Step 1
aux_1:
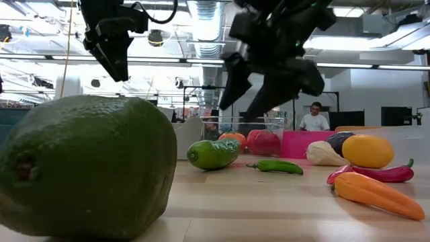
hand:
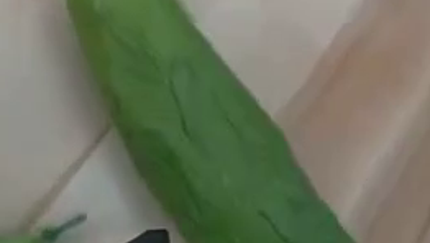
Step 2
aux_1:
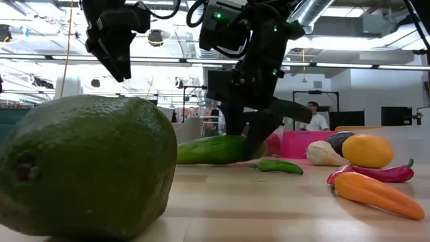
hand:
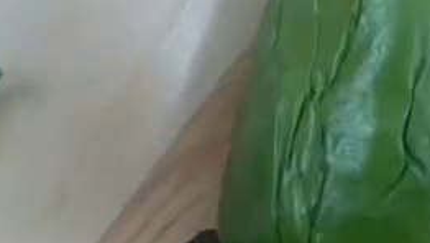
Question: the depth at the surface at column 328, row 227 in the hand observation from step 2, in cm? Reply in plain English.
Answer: The camera is 8 cm from the surface at column 328, row 227 in the hand observation from step 2.

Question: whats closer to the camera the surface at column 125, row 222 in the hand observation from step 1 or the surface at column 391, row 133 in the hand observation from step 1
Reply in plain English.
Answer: Should be the surface at column 125, row 222 in the hand observation from step 1.

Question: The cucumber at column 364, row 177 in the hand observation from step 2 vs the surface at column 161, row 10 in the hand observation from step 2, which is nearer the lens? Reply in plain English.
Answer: The cucumber at column 364, row 177 in the hand observation from step 2 is closest.

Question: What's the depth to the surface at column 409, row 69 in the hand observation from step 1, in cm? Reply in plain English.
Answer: It's 22 cm away.

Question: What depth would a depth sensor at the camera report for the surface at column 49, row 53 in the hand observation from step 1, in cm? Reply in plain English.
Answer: Approximately 18 cm.

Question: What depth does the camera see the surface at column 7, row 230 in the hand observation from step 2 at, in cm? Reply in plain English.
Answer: It's roughly 11 cm from the lens.

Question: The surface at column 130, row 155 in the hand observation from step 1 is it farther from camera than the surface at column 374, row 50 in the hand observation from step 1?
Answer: No

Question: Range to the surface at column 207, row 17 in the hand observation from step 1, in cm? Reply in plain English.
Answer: It's roughly 20 cm from the lens.

